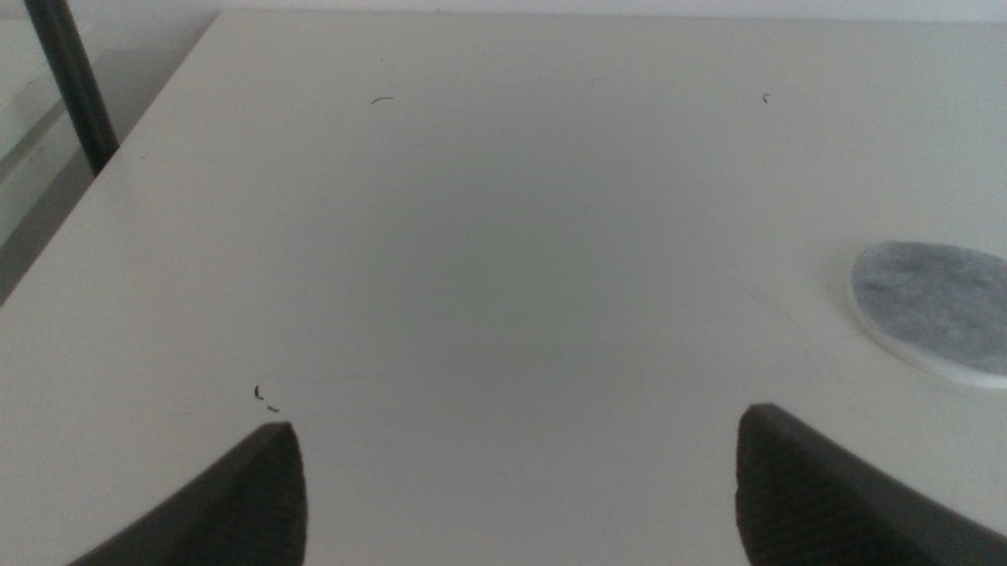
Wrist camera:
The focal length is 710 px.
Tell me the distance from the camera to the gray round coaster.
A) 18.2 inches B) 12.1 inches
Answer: B
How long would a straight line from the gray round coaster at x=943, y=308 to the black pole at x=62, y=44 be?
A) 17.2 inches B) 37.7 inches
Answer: A
